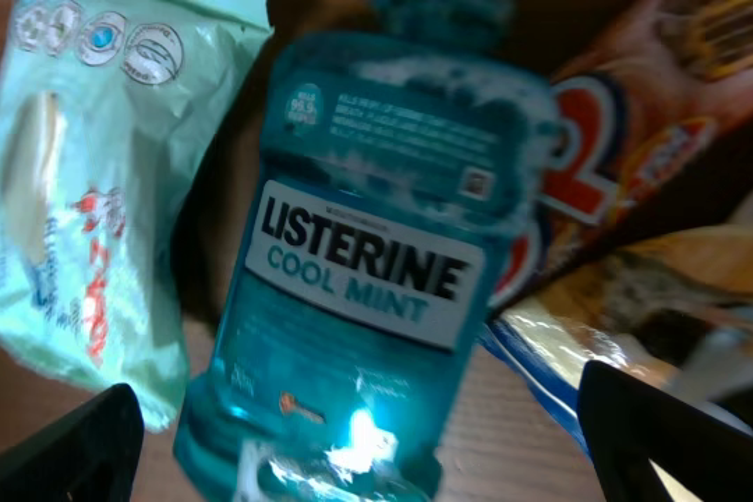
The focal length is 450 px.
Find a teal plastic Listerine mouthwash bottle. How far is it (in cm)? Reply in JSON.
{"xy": [409, 131], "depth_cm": 9.4}
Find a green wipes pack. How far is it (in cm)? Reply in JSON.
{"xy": [123, 71], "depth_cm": 10.7}
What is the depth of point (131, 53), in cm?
10.7
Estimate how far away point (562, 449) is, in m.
0.142
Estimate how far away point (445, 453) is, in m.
0.148
